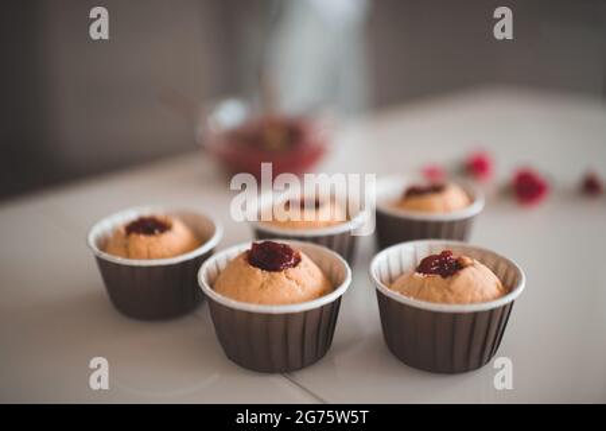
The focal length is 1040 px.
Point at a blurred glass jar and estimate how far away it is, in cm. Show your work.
Location: (263, 138)
Edge pixels: (197, 131), (327, 146)
Apparent size = sqrt((327 - 197)**2 + (146 - 131)**2) = 131 px
Physical size ~ 9.1 cm
Depth = focal length * physical size / apparent size = 1040 * 9.1 / 131 = 72.2 cm
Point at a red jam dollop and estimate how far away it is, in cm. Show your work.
Location: (272, 256)
Edge pixels: (248, 253), (299, 259)
Apparent size = sqrt((299 - 248)**2 + (259 - 253)**2) = 51 px
Physical size ~ 2.5 cm
Depth = focal length * physical size / apparent size = 1040 * 2.5 / 51 = 51.0 cm
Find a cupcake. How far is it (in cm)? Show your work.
Location: (445, 303)
Edge pixels: (377, 292), (509, 313)
Apparent size = sqrt((509 - 377)**2 + (313 - 292)**2) = 134 px
Physical size ~ 6.3 cm
Depth = focal length * physical size / apparent size = 1040 * 6.3 / 134 = 48.9 cm
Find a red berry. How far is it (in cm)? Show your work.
Location: (529, 186)
Edge pixels: (516, 173), (542, 200)
Apparent size = sqrt((542 - 516)**2 + (200 - 173)**2) = 37 px
Physical size ~ 2.4 cm
Depth = focal length * physical size / apparent size = 1040 * 2.4 / 37 = 67.5 cm
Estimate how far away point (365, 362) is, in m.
0.499
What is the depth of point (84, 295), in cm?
56.3
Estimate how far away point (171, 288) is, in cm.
52.6
